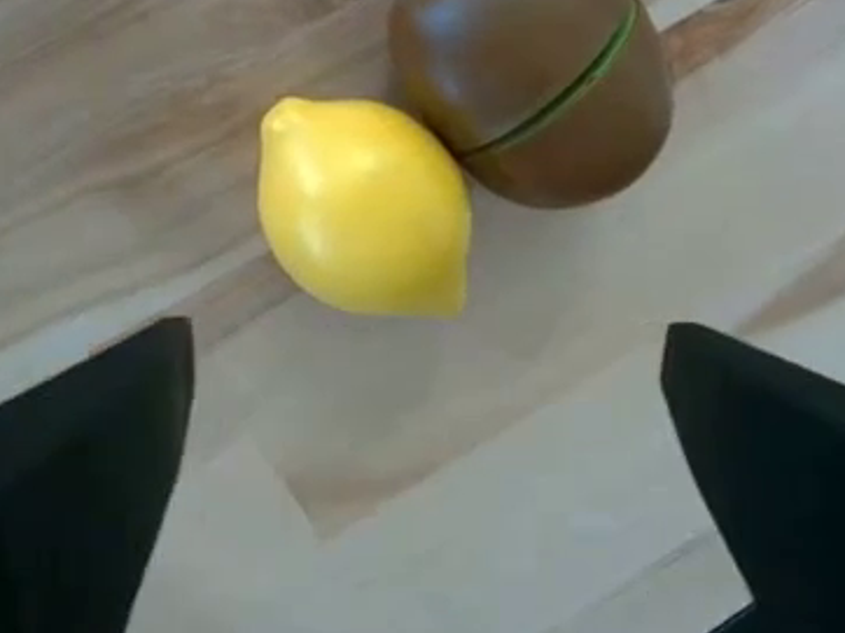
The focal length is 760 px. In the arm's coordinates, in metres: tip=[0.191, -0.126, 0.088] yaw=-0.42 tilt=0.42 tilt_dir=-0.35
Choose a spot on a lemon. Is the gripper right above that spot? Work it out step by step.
Lemon: at (362, 204)
Going straight down, the gripper lands at: (311, 258)
Offset right in the picture ≈ 0.009 m
Offset up in the picture ≈ 0.011 m
Picture right, in the arm's axes = (cos(yaw), sin(yaw)) = (cos(-0.42), sin(-0.42)) = (0.913, -0.408)
Picture up, in the arm's axes = (-sin(yaw), cos(yaw)) = (0.408, 0.913)
Move = offset right · picture right + offset up · picture up = 0.009 · (0.913, -0.408) + 0.011 · (0.408, 0.913) = (0.013, 0.006) m
Goal = tip + move = (0.191, -0.126) + (0.013, 0.006) = (0.204, -0.120) m
Distance to move = √(0.013² + 0.006²) = 0.014 m
Lined up (within 0.02 m)? 0.014 < 0.02, so yes
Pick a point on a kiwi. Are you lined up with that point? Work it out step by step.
Kiwi: at (533, 54)
Going straight down, the gripper lands at: (311, 258)
Offset right in the picture ≈ 0.043 m
Offset up in the picture ≈ 0.039 m
Picture right, in the arm's axes = (cos(yaw), sin(yaw)) = (cos(-0.42), sin(-0.42)) = (0.913, -0.408)
Picture up, in the arm's axes = (-sin(yaw), cos(yaw)) = (0.408, 0.913)
Move = offset right · picture right + offset up · picture up = 0.043 · (0.913, -0.408) + 0.039 · (0.408, 0.913) = (0.055, 0.018) m
Goal = tip + move = (0.191, -0.126) + (0.055, 0.018) = (0.246, -0.108) m
Distance to move = √(0.055² + 0.018²) = 0.058 m
Lined up (within 0.02 m)? 0.058 ≥ 0.02, so no
